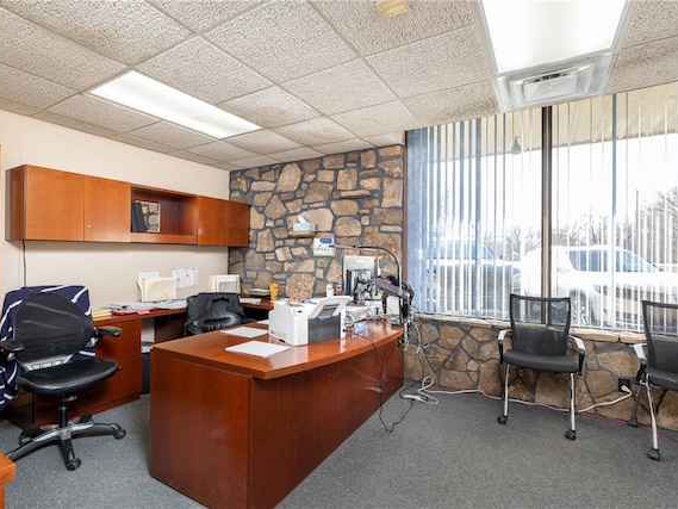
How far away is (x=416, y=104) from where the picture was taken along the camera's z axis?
2.86m

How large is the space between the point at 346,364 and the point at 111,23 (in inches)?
95.3

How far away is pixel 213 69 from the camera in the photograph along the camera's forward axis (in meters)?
2.33

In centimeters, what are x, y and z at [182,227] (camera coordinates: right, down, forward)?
(-190, -33, 433)

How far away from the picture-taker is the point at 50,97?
2666 millimetres

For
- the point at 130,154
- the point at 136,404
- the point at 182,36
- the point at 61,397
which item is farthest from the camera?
the point at 130,154

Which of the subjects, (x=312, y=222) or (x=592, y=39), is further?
(x=312, y=222)

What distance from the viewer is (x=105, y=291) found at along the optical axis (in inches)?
141

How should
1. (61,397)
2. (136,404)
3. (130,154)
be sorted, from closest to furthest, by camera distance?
(61,397) < (136,404) < (130,154)

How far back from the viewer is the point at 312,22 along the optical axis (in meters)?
1.87

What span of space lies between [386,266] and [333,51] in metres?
2.27

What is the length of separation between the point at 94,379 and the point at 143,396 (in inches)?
41.4

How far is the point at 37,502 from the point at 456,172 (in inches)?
153

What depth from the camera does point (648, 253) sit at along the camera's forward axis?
289cm

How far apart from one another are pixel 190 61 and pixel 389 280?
2.25 metres

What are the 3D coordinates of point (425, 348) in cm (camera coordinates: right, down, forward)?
(88, 96, 365)

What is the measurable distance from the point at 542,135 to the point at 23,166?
437 cm

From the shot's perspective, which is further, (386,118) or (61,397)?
(386,118)

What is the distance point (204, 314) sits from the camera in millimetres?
3540

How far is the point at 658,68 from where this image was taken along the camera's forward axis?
2.38m

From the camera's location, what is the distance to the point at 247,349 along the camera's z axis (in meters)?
2.02

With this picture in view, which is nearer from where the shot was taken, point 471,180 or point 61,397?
point 61,397

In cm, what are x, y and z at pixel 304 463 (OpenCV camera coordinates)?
(-20, 122, 208)
